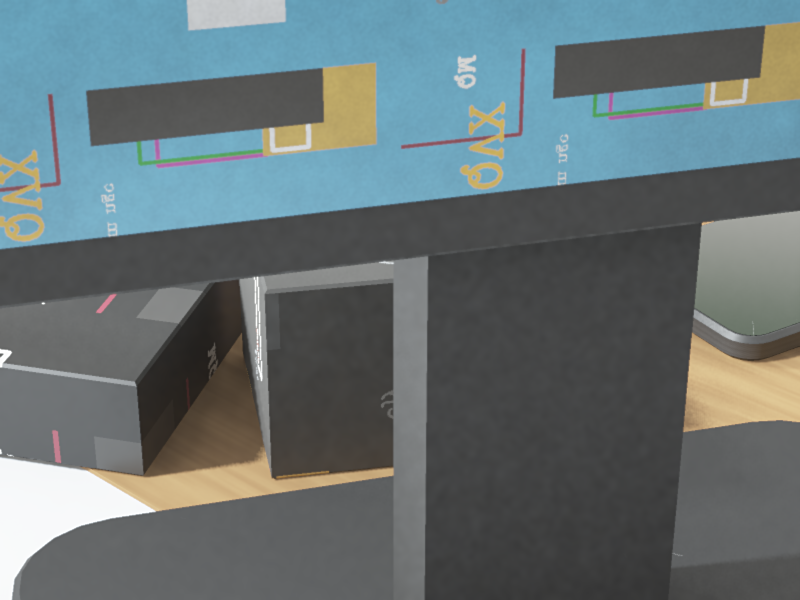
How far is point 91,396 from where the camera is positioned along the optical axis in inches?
18.23

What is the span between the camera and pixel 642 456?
37.3cm

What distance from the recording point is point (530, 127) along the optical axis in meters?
0.319

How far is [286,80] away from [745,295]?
272 millimetres

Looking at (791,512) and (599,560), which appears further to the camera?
(791,512)

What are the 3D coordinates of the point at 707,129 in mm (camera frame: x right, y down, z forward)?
(56, -31, 329)

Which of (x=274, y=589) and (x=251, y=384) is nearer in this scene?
(x=274, y=589)

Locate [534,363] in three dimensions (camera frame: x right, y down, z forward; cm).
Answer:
(2.6, 1.2, 35.5)

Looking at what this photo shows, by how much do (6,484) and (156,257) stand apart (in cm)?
17.9

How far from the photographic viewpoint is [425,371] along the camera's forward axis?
0.350m

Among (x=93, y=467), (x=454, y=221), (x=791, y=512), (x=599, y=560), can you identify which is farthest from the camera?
(x=93, y=467)

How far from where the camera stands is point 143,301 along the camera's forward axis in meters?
0.496

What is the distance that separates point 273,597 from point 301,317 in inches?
2.90

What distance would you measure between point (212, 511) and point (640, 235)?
0.146m

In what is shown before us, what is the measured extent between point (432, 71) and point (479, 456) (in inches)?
3.48

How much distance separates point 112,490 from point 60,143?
0.188 meters

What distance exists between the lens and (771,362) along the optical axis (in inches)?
20.63

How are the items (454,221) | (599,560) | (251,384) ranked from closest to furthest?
(454,221) < (599,560) < (251,384)

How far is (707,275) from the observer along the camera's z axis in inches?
21.80

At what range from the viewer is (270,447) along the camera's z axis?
1.526 feet

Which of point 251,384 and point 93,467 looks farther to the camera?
point 251,384

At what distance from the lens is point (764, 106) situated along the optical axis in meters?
0.329

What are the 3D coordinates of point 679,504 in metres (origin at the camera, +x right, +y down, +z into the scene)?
(0.068, 0.050, 0.444)
